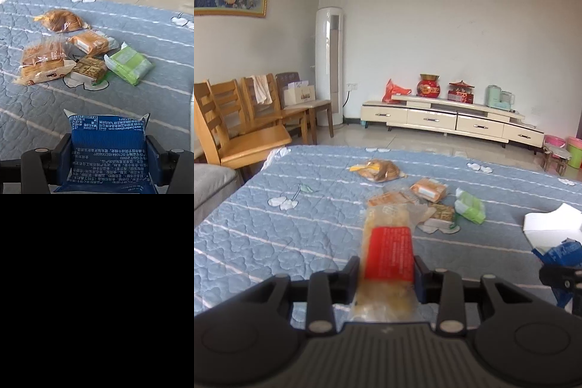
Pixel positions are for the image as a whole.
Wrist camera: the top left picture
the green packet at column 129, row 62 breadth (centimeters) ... 5.2
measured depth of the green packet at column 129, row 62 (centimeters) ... 30.9
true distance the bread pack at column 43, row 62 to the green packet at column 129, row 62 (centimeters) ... 11.5
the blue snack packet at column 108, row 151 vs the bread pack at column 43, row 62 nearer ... blue snack packet
